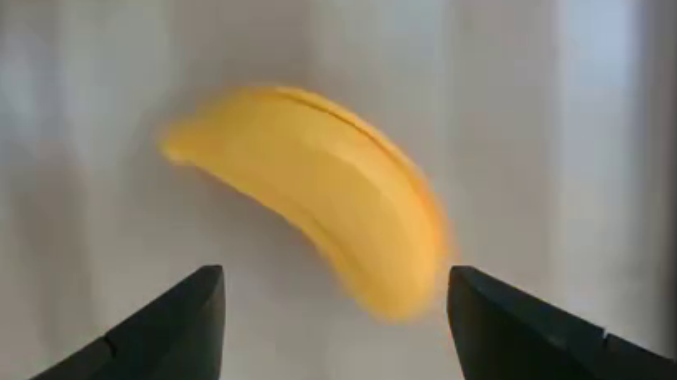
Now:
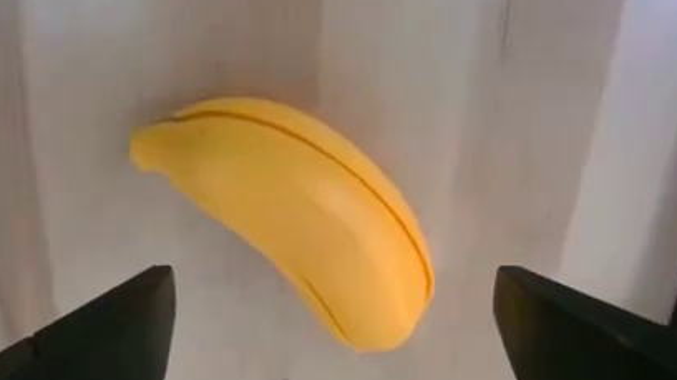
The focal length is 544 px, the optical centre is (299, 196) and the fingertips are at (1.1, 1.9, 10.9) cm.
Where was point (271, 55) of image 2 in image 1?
[272, 51]
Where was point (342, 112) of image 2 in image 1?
[340, 96]
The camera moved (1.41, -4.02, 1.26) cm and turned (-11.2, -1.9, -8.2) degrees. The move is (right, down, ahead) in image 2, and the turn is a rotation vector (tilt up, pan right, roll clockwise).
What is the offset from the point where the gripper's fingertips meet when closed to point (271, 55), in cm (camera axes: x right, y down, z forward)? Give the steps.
In image 1: (272, 51)
Lens distortion: small
Corrected for the turn = (272, 51) rotated by (11.2, 1.9, 8.2) degrees = (319, -72)
Shift in y = -72 - 55 = -127 px
Pixels from centre = -72 - 196 = -268 px
Depth = (focal length × move down - pixels from centre × move ahead) / shift = (544 × (-4.02) - (-268) × 1.26) / (-127) = (-2186.88 - (-337.68)) / (-127) = -1849.2 / (-127) = 14.6 cm
Right of the camera = (x - centre x) × depth / focal length = (271 - 299) × 14.6 / 544 = -0.8 cm
Down from the camera = (y - centre y) × depth / focal length = (55 - 196) × 14.6 / 544 = -3.8 cm
From the fingertips = (right, down, depth) - fingertips = (-0.8, -3.8, 14.6) - (1.1, 1.9, 10.9) = (-1.9, -5.7, 3.7) cm
Would the fingertips close on that exact spot? no
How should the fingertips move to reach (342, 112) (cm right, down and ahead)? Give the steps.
In image 1: (340, 96)
Lens distortion: small
Corrected for the turn = (340, 96) rotated by (11.2, 1.9, 8.2) degrees = (384, -11)
Shift in y = -11 - 112 = -123 px
Pixels from centre = -11 - 196 = -207 px
Depth = (focal length × move down - pixels from centre × move ahead) / shift = (544 × (-4.02) - (-207) × 1.26) / (-123) = (-2186.88 - (-260.82)) / (-123) = -1926.06 / (-123) = 15.7 cm
Right of the camera = (x - centre x) × depth / focal length = (342 - 299) × 15.7 / 544 = 1.2 cm
Down from the camera = (y - centre y) × depth / focal length = (112 - 196) × 15.7 / 544 = -2.4 cm
From the fingertips = (right, down, depth) - fingertips = (1.2, -2.4, 15.7) - (1.1, 1.9, 10.9) = (0.1, -4.3, 4.8) cm
Would the fingertips close on that exact spot? no
